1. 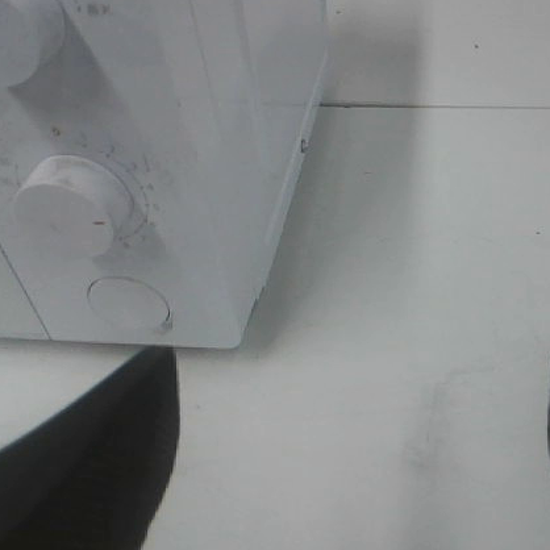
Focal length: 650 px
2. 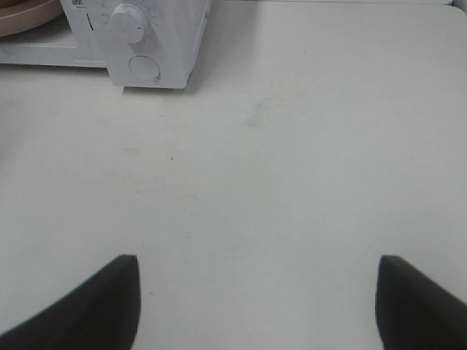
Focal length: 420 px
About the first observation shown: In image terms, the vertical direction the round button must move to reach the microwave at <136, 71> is up.
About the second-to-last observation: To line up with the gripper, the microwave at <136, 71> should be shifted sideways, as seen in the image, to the right.
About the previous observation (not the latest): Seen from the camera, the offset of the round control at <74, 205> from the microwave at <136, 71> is 2.8 centimeters left, 4.3 centimeters down and 1.9 centimeters forward.
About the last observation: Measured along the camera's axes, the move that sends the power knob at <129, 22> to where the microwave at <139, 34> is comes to 0.8 centimeters right, 0.9 centimeters down and 1.1 centimeters forward.
